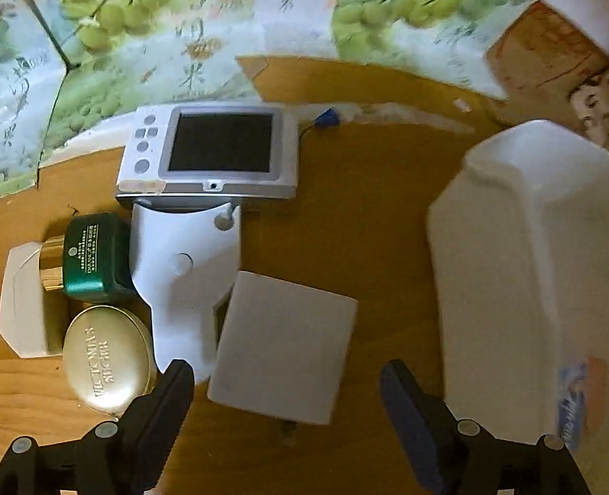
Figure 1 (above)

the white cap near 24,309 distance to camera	0.112 m
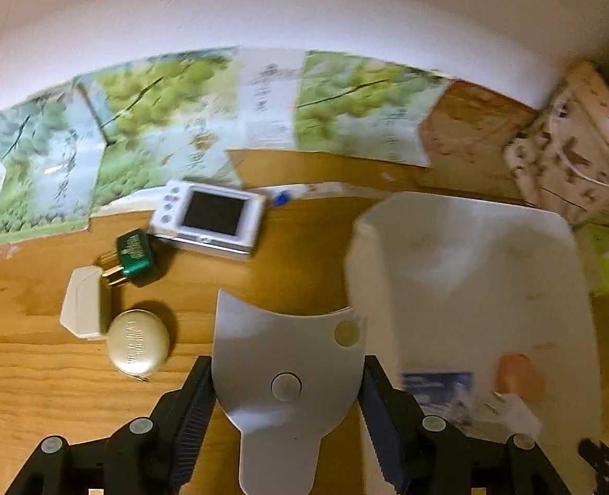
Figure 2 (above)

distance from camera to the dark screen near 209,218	0.257 m
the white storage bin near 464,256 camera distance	0.311 m
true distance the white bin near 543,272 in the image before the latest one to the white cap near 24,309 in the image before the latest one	0.224 m
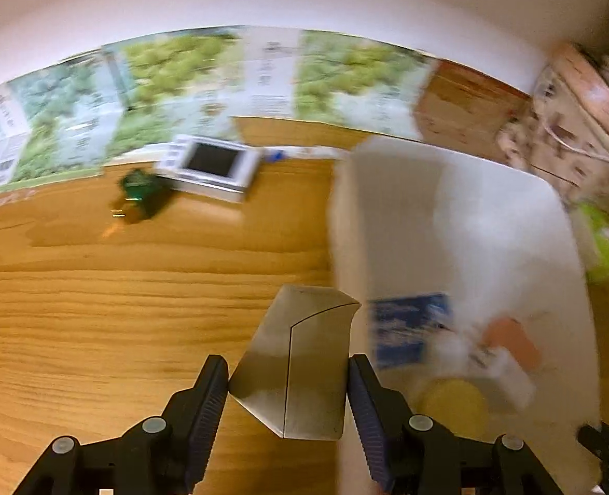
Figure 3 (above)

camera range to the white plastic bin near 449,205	0.316 m
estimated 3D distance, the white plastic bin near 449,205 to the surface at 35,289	0.434 m
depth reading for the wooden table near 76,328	0.221 m
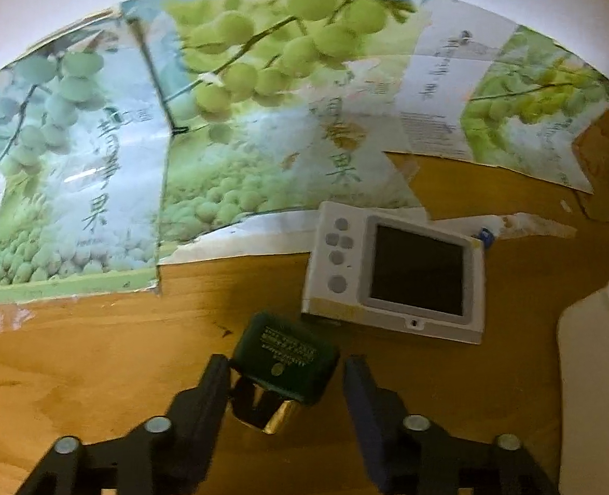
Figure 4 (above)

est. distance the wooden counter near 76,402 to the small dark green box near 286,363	0.125 m
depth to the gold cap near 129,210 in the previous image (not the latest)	0.256 m
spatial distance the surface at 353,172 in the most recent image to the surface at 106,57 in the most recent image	0.162 m
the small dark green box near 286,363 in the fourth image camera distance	0.111 m
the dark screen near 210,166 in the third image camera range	0.283 m
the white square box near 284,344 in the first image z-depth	0.124 m
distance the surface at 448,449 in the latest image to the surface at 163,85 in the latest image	0.215 m
